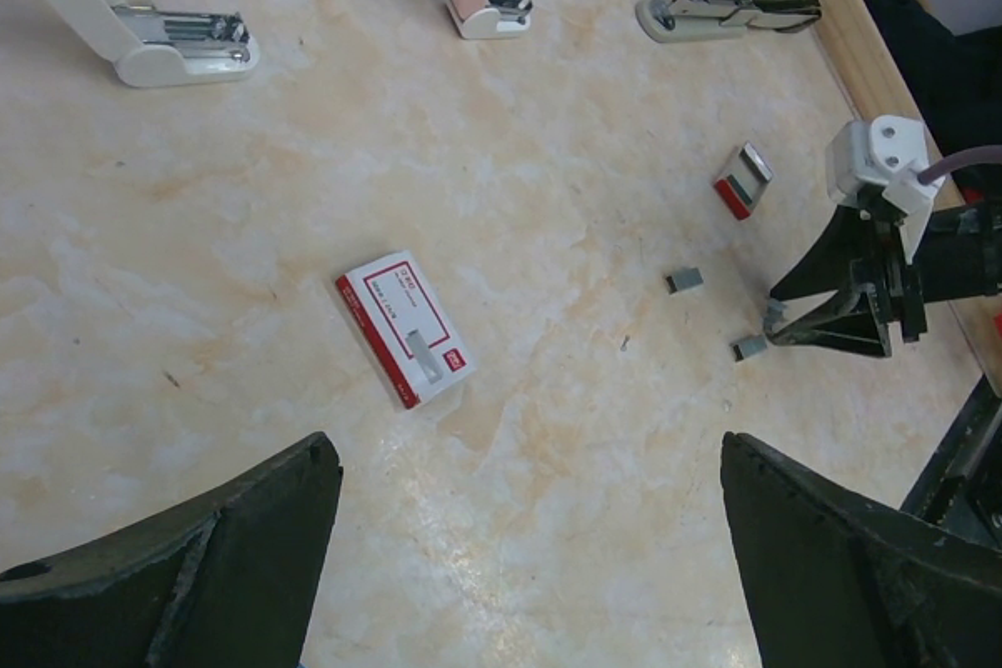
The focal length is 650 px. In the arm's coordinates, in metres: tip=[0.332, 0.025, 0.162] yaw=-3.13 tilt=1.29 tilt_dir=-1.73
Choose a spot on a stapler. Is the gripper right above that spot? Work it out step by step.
Stapler: at (157, 49)
Spot straight below the gripper: (347, 525)
Error right in the image ≈ -0.106 m
Error up in the image ≈ 0.177 m
Image right, in the arm's axes = (cos(yaw), sin(yaw)) = (cos(-3.13), sin(-3.13)) = (-1.000, -0.012)
Image up, in the arm's axes = (-sin(yaw), cos(yaw)) = (0.012, -1.000)
Move = error right × image right + error up × image up = -0.106 × (-1.000, -0.012) + 0.177 × (0.012, -1.000) = (0.108, -0.176) m
Target = tip + move = (0.332, 0.025) + (0.108, -0.176) = (0.440, -0.151) m
Length of the move = √(0.108² + (-0.176)²) = 0.206 m
Lined up (within 0.02 m)? 0.206 ≥ 0.02, so no
